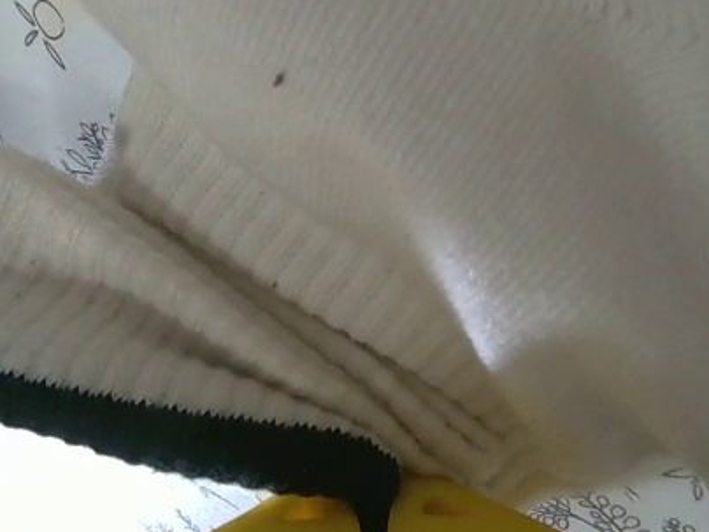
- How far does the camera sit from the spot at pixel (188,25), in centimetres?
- It's about 7.3 centimetres away.
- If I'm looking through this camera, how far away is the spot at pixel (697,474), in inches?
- 3.2 inches.
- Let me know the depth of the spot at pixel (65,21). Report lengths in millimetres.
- 95 millimetres or so.
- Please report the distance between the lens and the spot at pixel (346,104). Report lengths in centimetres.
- Close to 7.2 centimetres.
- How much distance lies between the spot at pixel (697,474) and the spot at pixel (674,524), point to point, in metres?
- 0.009 metres or so.
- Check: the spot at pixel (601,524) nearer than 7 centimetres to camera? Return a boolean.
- False
